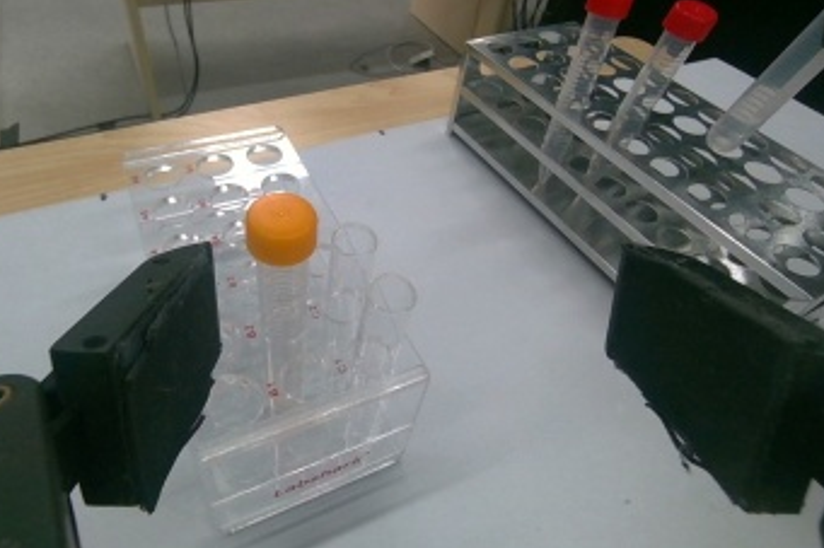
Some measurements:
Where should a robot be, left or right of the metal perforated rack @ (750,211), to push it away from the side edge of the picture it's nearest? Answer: right
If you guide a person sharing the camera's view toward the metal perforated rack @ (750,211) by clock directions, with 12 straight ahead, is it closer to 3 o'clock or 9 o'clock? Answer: 3 o'clock
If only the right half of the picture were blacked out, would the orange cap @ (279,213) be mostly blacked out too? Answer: no
